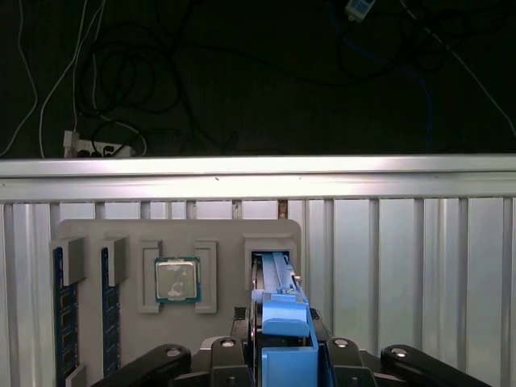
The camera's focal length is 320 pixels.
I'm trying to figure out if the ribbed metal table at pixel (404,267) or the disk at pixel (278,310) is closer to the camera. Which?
The disk.
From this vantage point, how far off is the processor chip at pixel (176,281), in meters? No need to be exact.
Around 0.26 meters.
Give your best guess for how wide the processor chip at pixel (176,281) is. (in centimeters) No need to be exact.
Around 4 centimeters.
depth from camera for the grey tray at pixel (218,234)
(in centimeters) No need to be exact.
Around 27 centimeters.
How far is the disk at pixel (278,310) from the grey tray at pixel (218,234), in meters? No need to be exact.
Around 0.15 meters.
